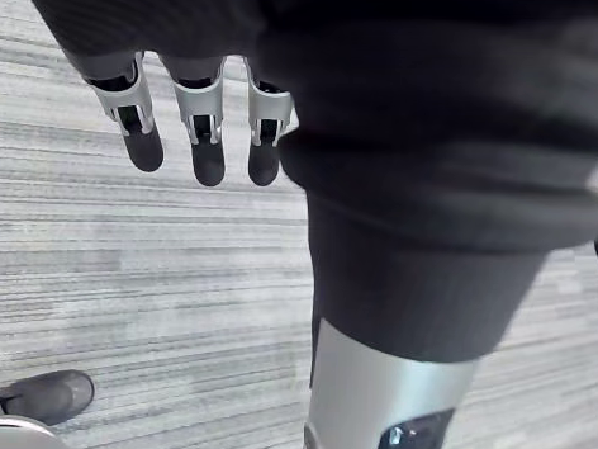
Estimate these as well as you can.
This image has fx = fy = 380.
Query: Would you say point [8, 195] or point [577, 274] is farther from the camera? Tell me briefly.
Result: From the camera's viewpoint, the farther of point [8, 195] and point [577, 274] is point [577, 274].
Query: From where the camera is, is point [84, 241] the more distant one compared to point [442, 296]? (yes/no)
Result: yes
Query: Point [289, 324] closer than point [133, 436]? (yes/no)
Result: no
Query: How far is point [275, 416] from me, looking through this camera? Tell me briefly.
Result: The estimated depth of point [275, 416] from the camera is 602mm.
